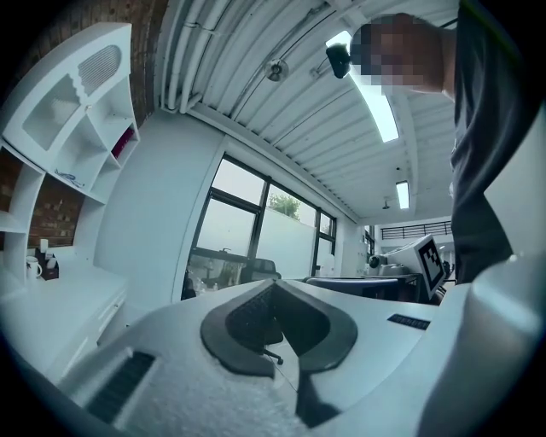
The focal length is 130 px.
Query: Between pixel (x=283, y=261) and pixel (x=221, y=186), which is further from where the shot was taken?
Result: Pixel (x=283, y=261).
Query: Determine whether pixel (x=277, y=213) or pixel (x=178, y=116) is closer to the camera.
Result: Pixel (x=178, y=116).
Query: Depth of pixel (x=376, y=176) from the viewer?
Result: ~2.06 meters.
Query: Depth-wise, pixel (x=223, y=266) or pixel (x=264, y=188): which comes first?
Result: Pixel (x=223, y=266).
